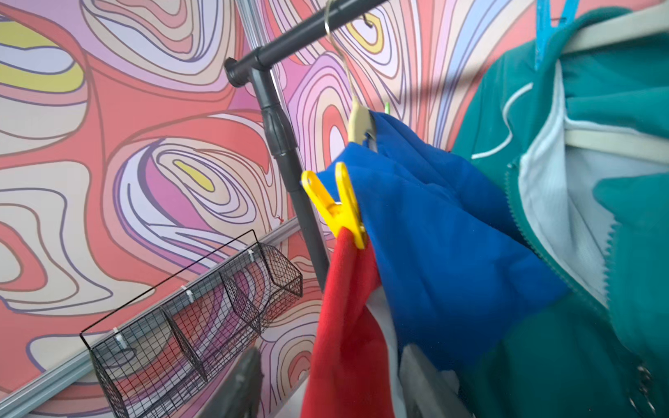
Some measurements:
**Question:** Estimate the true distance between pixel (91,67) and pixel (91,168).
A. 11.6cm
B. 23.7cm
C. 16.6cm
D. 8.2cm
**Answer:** C.

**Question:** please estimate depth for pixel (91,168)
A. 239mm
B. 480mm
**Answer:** B.

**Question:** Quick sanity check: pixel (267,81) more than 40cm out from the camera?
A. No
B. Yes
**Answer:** A.

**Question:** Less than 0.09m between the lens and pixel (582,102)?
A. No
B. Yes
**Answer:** A.

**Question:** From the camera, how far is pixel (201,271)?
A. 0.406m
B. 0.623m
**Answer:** B.

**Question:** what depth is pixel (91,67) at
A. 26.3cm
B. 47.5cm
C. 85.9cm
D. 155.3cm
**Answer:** B.

